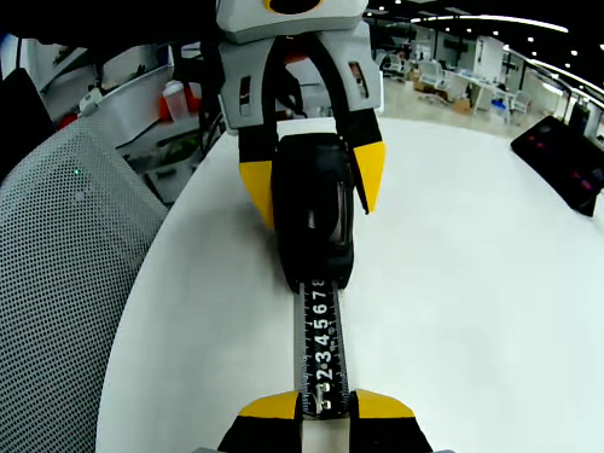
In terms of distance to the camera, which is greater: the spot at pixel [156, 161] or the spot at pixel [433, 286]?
The spot at pixel [156, 161]
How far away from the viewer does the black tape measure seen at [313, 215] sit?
Approximately 5.4 in
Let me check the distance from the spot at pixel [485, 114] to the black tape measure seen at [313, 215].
Approximately 180.3 in
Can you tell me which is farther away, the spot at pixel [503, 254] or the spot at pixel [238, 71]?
The spot at pixel [503, 254]
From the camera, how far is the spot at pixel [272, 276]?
Approximately 7.2 in
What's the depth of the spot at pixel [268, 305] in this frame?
Approximately 6.5 in
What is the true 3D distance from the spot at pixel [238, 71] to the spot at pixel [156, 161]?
Approximately 61.2 in
